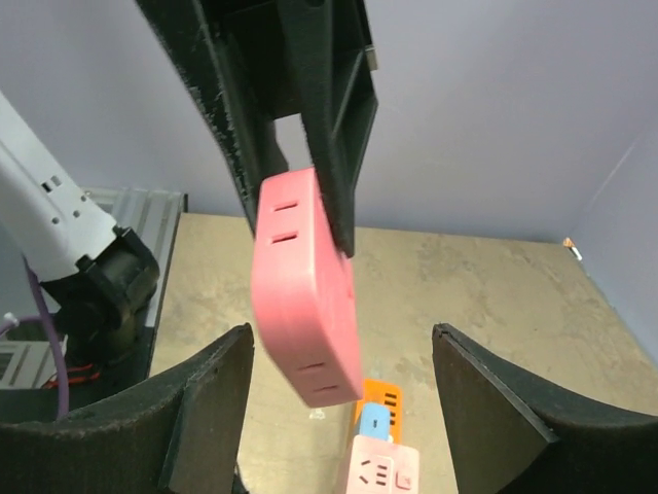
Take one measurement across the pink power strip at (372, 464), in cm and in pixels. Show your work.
Real size ~ 6.2 cm
Opposite edges: (345, 464), (418, 464)
Size in the image = 418 - 345 = 73 px
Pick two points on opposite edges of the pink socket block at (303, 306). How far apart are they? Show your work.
Real size ~ 7.0 cm
Opposite edges: (289, 172), (314, 406)
Size in the image = sqrt((314 - 289)**2 + (406 - 172)**2) = 235 px
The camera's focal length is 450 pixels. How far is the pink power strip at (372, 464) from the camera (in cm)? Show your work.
Distance from the camera = focal length * real size / size in the image = 450 * 6.2 / 73 = 38.2 cm
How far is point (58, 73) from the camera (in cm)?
56.7
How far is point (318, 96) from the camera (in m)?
0.136
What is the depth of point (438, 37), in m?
0.607
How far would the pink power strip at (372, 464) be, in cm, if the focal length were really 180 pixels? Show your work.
Distance from the camera = focal length * real size / size in the image = 180 * 6.2 / 73 = 15.3 cm
